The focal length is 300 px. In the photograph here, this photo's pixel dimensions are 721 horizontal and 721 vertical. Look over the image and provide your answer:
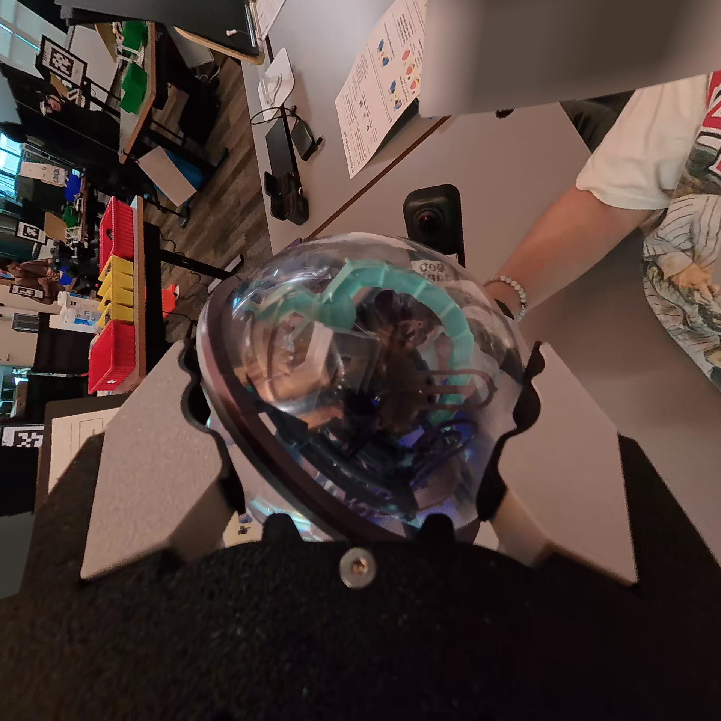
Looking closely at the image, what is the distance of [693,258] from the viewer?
0.983 ft

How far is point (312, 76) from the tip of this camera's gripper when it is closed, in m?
1.197

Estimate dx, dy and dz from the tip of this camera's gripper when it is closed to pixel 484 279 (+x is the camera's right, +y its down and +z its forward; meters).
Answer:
(0.223, -0.131, 0.392)

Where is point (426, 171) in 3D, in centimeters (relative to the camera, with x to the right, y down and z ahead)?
(14.0, -40.4, 64.8)

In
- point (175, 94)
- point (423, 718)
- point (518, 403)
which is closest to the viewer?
point (423, 718)

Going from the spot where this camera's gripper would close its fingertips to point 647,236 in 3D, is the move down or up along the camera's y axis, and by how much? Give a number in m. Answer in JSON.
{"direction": "up", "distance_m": 0.128}

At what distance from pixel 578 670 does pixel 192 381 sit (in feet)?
0.349

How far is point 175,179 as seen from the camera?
2.910 meters

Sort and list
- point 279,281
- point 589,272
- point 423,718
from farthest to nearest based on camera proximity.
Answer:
point 589,272 → point 279,281 → point 423,718

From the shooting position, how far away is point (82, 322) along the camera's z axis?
5.768ft

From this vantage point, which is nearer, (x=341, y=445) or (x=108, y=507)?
(x=108, y=507)

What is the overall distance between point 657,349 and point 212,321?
1.724ft

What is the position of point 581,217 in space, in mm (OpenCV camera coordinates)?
(234, -151, 319)

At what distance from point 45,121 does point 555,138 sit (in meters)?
4.108

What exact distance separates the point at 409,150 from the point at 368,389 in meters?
0.755

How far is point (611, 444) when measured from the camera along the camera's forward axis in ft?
0.252

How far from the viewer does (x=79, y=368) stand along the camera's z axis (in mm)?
2276

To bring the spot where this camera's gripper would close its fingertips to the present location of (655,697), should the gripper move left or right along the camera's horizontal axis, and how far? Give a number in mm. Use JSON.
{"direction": "right", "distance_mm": 39}

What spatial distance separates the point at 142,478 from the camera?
0.068 m

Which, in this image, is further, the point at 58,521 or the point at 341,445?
the point at 341,445

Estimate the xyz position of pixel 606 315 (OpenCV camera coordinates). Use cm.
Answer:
(35.1, -6.5, 43.3)

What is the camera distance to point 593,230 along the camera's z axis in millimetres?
319

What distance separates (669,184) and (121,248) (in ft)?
7.444

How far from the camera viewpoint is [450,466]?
0.114 m

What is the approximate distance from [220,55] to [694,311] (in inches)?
184.69

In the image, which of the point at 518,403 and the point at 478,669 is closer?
the point at 478,669

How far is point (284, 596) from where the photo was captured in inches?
1.83
